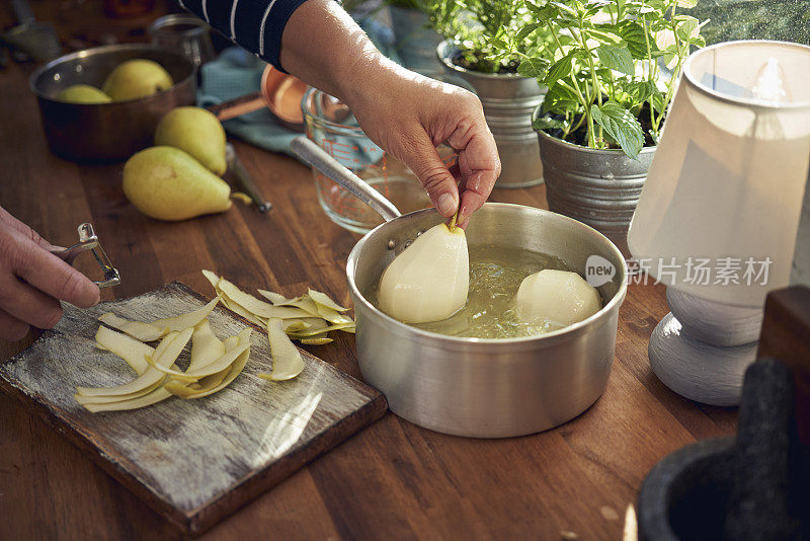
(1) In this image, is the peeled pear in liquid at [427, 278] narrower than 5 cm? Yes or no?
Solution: No
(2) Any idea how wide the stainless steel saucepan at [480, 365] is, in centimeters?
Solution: 18.0
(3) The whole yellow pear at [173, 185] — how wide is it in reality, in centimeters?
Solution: 7.0
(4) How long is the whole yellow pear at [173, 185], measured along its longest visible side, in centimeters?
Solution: 10.8
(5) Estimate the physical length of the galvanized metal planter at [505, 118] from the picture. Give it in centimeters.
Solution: 16.4
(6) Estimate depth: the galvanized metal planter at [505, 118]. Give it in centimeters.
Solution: 113.4
